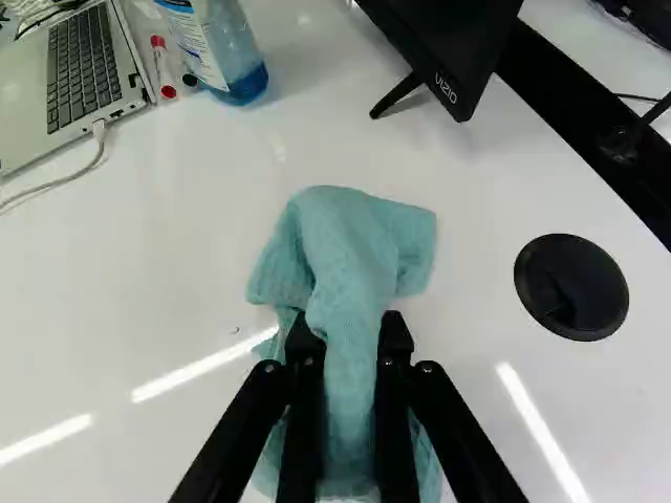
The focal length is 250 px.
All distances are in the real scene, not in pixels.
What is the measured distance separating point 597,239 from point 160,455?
0.40m

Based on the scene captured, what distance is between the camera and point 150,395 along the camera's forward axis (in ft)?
0.65

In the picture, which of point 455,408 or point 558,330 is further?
point 558,330

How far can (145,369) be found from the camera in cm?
20.6

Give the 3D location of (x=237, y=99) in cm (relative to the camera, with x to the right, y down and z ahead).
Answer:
(-12.4, -18.7, 28.5)

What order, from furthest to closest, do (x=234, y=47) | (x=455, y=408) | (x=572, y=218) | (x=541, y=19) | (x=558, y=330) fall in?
(x=541, y=19)
(x=234, y=47)
(x=572, y=218)
(x=558, y=330)
(x=455, y=408)

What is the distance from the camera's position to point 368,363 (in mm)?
105

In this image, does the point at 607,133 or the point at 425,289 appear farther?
the point at 607,133

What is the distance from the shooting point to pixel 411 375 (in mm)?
122

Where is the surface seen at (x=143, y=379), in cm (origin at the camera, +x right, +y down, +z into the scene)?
(-16.7, 9.7, 20.3)

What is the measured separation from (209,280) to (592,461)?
0.32 meters

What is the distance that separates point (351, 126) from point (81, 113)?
0.34 metres

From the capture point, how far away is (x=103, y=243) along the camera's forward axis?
0.814 ft

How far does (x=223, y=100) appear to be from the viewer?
0.969 ft

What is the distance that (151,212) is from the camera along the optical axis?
256mm

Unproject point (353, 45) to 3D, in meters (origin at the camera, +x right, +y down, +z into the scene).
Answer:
(0.011, -0.277, 0.317)

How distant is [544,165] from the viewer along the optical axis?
0.794 ft

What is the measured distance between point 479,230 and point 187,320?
0.887ft

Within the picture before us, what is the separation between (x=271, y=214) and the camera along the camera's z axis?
24.5 cm

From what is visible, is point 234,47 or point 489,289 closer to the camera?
point 489,289

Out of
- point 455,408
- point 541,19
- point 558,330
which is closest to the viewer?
point 455,408

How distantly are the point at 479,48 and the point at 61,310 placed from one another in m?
0.41

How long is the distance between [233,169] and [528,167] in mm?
300
